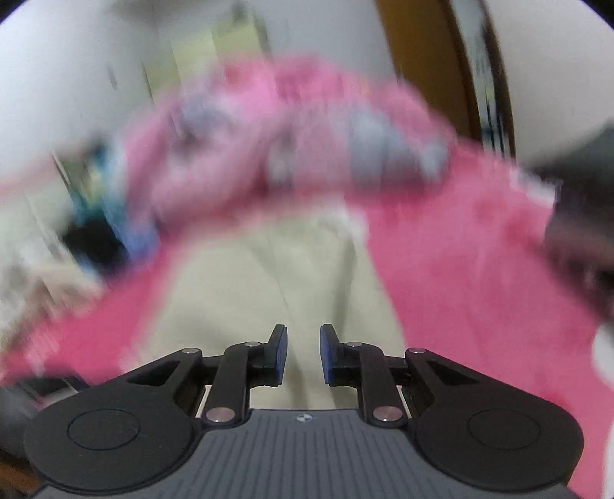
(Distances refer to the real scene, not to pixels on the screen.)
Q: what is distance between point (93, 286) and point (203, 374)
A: 0.663 m
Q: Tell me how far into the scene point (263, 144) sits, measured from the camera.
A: 0.704 m
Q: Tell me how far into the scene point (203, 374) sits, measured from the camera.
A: 0.083 m
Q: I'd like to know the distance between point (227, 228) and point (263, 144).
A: 0.256 m
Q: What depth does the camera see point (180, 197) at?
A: 0.723 m
